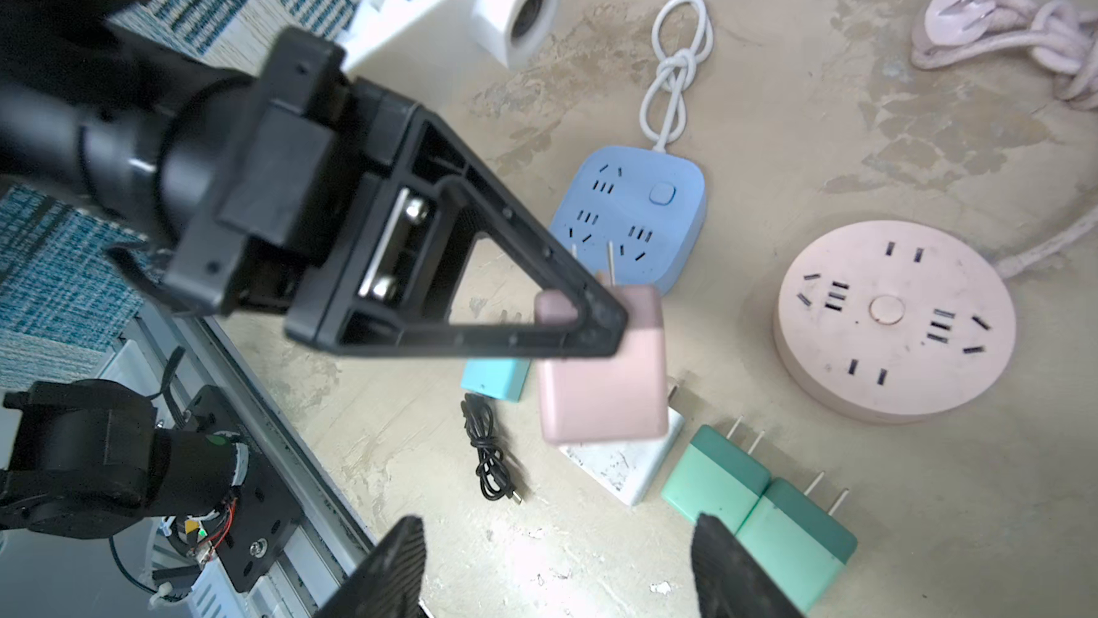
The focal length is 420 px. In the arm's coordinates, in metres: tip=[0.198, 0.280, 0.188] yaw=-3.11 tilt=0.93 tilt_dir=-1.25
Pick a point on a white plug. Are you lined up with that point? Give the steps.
White plug: at (954, 21)
Going straight down, the gripper lands at: (660, 518)
Gap right in the image ≈ 0.209 m
Gap up in the image ≈ 0.263 m
Image right, in the arm's axes = (cos(yaw), sin(yaw)) = (cos(-3.11), sin(-3.11)) = (-1.000, -0.032)
Image up, in the arm's axes = (-sin(yaw), cos(yaw)) = (0.032, -1.000)
Move = gap right × image right + gap up × image up = 0.209 × (-1.000, -0.032) + 0.263 × (0.032, -1.000) = (-0.201, -0.270) m
Goal = tip + move = (0.198, 0.280) + (-0.201, -0.270) = (-0.003, 0.010) m
Length of the move = √((-0.201)² + (-0.270)²) = 0.337 m
Lined up (within 0.02 m)? 0.337 ≥ 0.02, so no
